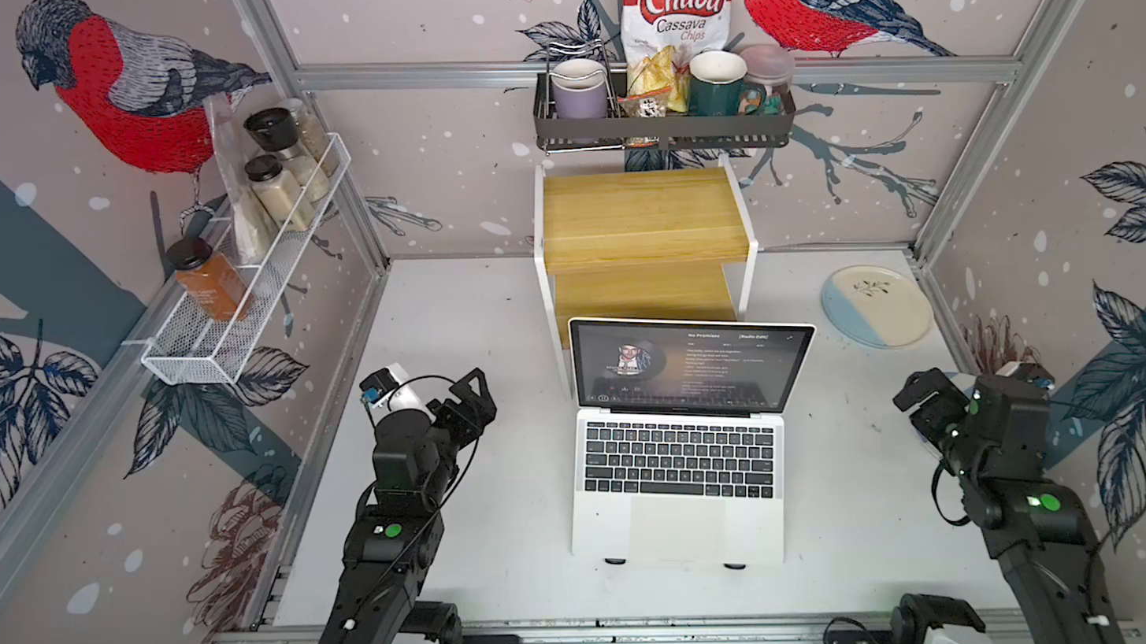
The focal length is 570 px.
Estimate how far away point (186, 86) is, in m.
0.752
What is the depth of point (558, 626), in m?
0.792
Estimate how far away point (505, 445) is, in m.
0.965
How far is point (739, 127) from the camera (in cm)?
88.6
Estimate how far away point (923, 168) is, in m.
1.160
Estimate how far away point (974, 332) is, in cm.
111.4
